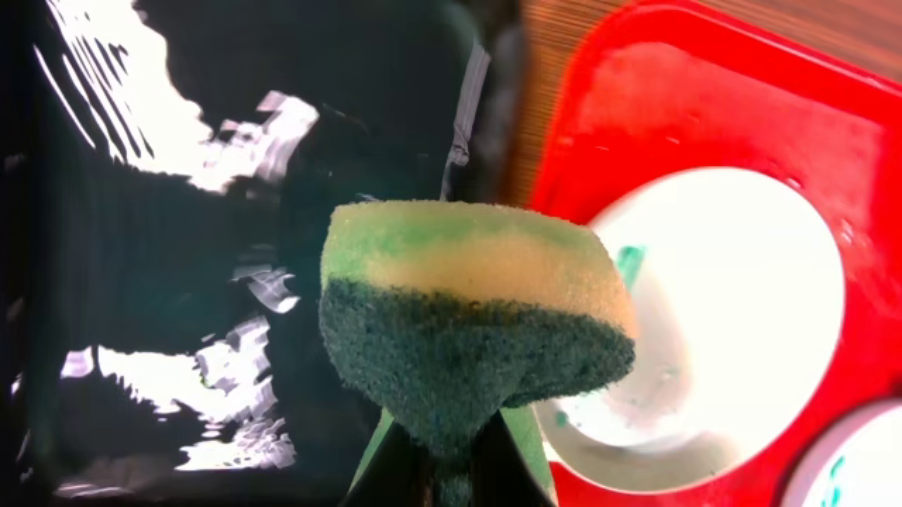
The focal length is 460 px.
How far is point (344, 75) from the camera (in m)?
0.19
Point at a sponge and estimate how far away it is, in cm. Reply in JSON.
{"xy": [477, 321], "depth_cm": 7.0}
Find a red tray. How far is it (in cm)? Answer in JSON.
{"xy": [696, 92], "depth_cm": 22.5}
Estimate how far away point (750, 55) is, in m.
0.22
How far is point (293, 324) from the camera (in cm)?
21.7
